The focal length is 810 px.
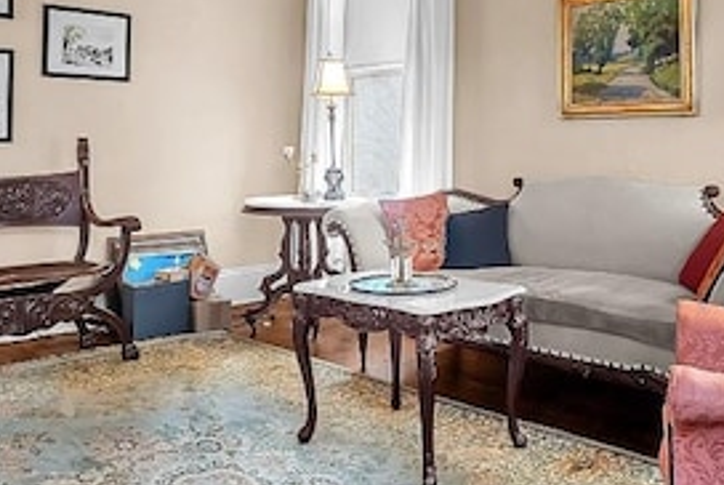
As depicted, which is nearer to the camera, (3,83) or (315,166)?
(3,83)

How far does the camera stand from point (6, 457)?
3.11 metres

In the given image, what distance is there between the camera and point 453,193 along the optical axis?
15.2 feet

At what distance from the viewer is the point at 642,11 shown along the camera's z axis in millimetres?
3995

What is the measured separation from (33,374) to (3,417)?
2.10 feet

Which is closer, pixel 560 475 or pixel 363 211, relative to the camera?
pixel 560 475

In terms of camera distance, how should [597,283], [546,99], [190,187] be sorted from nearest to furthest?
[597,283] < [546,99] < [190,187]

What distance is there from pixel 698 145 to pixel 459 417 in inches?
70.8

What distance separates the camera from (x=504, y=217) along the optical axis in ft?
14.5

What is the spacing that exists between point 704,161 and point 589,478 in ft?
6.12

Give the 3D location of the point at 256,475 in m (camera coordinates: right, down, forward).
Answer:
(-0.34, 0.78, 2.88)

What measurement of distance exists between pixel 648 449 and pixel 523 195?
5.70ft

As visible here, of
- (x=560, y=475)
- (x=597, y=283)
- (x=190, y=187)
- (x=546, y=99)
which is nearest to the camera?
(x=560, y=475)

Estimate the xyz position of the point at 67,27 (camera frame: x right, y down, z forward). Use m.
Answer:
(-1.77, -1.32, 5.01)

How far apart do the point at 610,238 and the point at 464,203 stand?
906 mm

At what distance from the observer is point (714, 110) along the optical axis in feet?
12.4

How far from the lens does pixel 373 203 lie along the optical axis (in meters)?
4.16

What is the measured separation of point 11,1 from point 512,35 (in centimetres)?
293

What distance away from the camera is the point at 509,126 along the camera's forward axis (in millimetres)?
4723

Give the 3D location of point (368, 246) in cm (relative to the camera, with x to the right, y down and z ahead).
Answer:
(4, 1, 400)

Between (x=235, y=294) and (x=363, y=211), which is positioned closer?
(x=363, y=211)

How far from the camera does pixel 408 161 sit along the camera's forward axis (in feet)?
16.7

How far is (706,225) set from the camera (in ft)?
12.0
